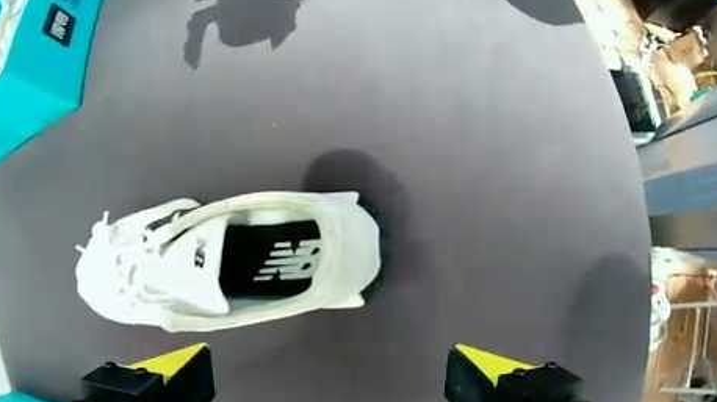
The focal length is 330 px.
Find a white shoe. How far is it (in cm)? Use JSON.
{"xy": [260, 257], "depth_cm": 24.2}
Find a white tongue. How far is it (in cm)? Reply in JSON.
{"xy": [190, 260], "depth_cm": 19.0}
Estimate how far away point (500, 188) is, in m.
0.260
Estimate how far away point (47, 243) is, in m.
0.318
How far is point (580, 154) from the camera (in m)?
0.250
